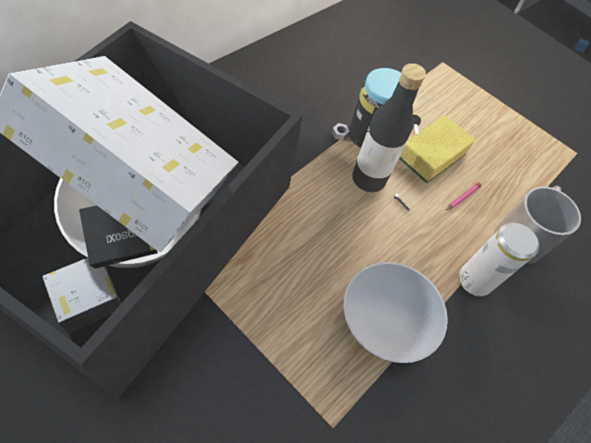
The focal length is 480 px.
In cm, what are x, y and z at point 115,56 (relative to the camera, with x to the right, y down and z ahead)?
(-26.2, -24.1, 69.3)

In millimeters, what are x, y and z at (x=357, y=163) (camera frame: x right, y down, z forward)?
(101, -93, 775)

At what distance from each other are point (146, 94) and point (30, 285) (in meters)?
0.31

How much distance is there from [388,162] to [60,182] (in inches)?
18.25

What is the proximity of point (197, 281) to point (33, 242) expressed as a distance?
26.1 centimetres

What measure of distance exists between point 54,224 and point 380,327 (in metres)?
0.50

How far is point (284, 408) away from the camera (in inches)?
24.03

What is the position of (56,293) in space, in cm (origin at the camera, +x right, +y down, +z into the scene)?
(-30.4, 9.1, 60.1)

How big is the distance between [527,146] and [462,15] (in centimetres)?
37.9

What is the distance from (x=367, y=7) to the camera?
1059 mm

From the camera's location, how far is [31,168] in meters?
0.66

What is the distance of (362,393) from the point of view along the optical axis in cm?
63.0

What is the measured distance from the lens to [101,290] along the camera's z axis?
0.61 m

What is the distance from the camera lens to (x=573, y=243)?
0.80 metres

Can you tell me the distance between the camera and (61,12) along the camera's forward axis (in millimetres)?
732

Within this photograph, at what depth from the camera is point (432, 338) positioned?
2.146 feet

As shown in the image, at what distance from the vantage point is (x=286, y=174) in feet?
2.39

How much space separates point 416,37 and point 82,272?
81.4cm
